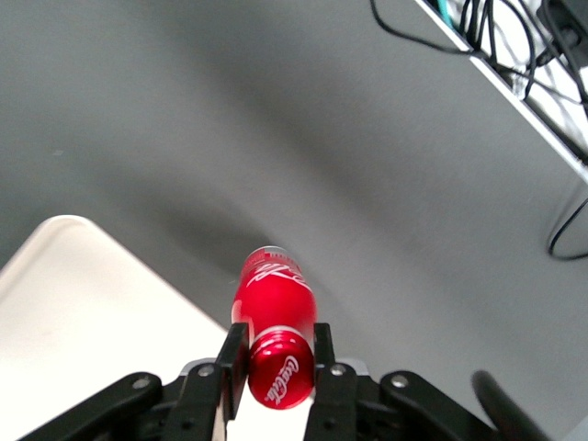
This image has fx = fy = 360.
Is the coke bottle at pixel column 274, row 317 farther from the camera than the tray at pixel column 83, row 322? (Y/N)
N

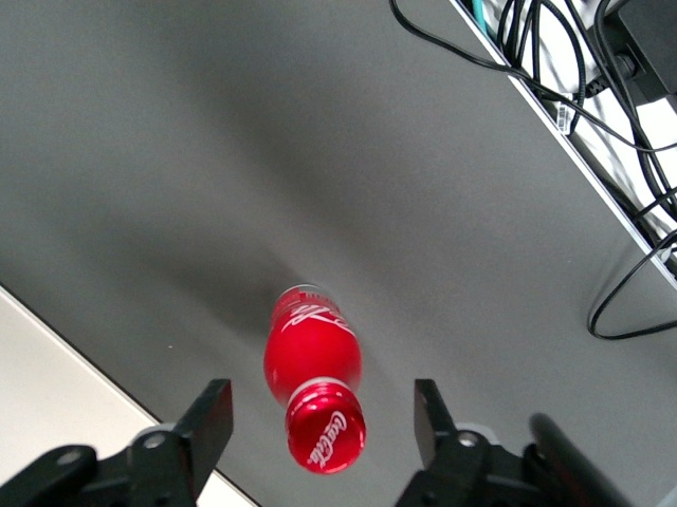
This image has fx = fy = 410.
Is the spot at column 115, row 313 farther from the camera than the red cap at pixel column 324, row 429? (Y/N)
Y

